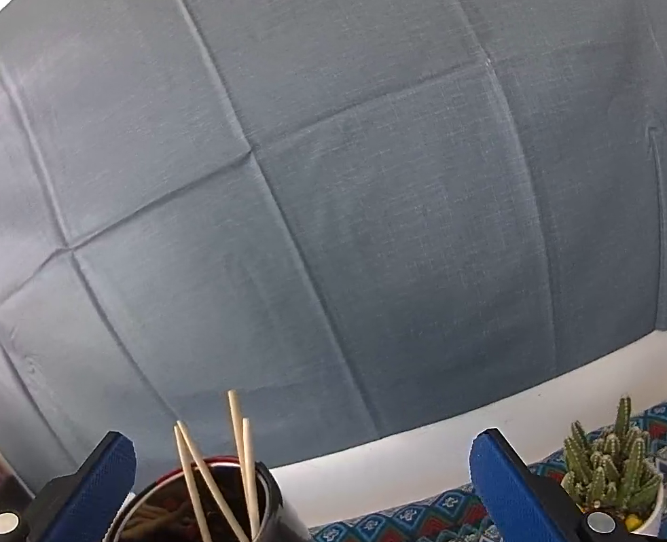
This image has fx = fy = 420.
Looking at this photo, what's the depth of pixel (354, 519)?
Depth: 33.6 centimetres.

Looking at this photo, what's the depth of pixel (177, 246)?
Depth: 35.3 centimetres.

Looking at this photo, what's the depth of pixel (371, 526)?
Depth: 31.3 centimetres.

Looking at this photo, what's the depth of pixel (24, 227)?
Depth: 35.3 centimetres.

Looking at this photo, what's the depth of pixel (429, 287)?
Depth: 35.7 centimetres.

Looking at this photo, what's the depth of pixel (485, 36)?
Depth: 29.5 centimetres.

